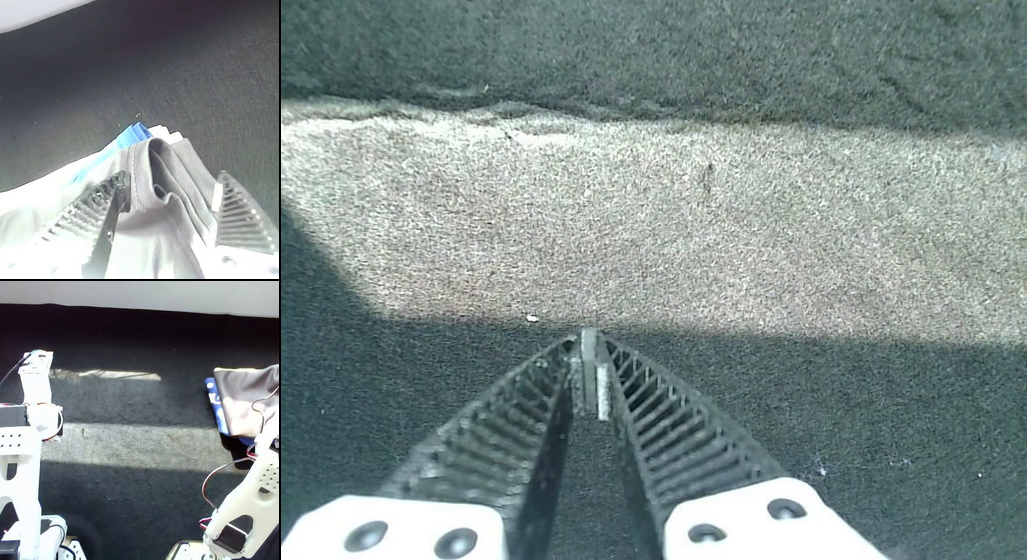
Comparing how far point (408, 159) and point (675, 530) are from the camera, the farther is point (408, 159).
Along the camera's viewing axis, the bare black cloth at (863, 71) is 19.1cm out.
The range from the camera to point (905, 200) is 20.0cm.
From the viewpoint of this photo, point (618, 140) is 19.7cm away.
